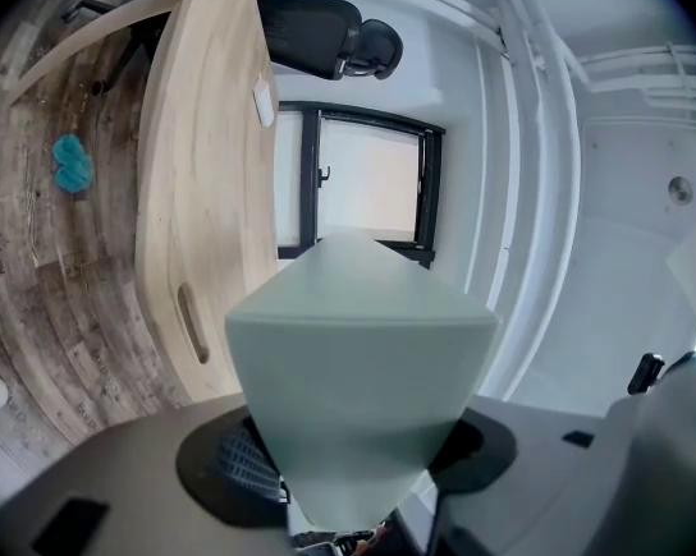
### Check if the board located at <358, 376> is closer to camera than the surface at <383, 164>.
Yes

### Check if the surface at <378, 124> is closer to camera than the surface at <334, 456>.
No

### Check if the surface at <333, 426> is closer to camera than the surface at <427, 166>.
Yes

